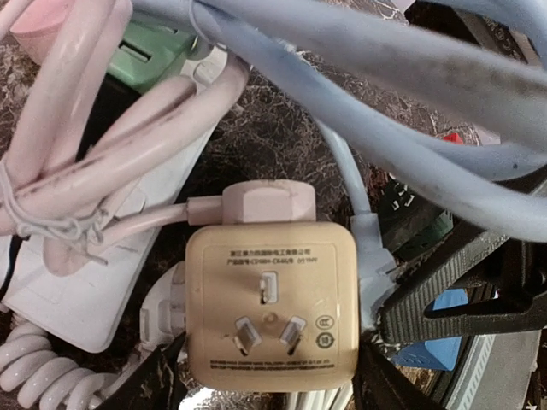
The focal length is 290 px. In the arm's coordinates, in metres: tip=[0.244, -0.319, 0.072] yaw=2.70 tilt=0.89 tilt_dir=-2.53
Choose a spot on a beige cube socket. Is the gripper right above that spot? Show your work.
Beige cube socket: pixel (272, 309)
Going straight down, the gripper lands at: (273, 361)
Error right in the picture: about -0.007 m
Error up in the picture: about 0.020 m
Picture right, in the arm's axes = (cos(yaw), sin(yaw)) = (cos(2.70), sin(2.70)) = (-0.904, 0.427)
Picture up, in the arm's axes = (-sin(yaw), cos(yaw)) = (-0.427, -0.904)
Move = error right * picture right + error up * picture up = -0.007 * (-0.904, 0.427) + 0.020 * (-0.427, -0.904) = (-0.002, -0.021) m
Goal = tip + move = (0.244, -0.319) + (-0.002, -0.021) = (0.242, -0.340) m
Distance to move = sqrt((-0.002)^2 + (-0.021)^2) = 0.021 m
Lined up (within 0.02 m)? 0.021 >= 0.02, so no
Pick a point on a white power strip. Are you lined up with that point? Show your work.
White power strip: pixel (79, 307)
Going straight down, the gripper lands at: (273, 361)
Error right in the picture: about -0.066 m
Error up in the picture: about 0.016 m
Picture right, in the arm's axes = (cos(yaw), sin(yaw)) = (cos(2.70), sin(2.70)) = (-0.904, 0.427)
Picture up, in the arm's axes = (-sin(yaw), cos(yaw)) = (-0.427, -0.904)
Move = error right * picture right + error up * picture up = -0.066 * (-0.904, 0.427) + 0.016 * (-0.427, -0.904) = (0.053, -0.043) m
Goal = tip + move = (0.244, -0.319) + (0.053, -0.043) = (0.297, -0.362) m
Distance to move = sqrt(0.053^2 + (-0.043)^2) = 0.068 m
Lined up (within 0.02 m)? 0.068 >= 0.02, so no
